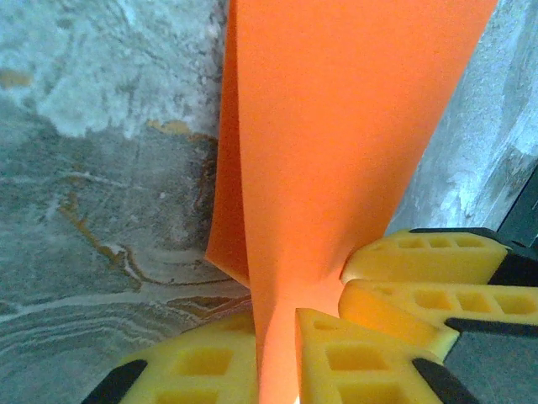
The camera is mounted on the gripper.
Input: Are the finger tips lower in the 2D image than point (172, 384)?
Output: no
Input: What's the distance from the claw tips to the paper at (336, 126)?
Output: 0.057 meters
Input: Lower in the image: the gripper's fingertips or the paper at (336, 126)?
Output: the gripper's fingertips
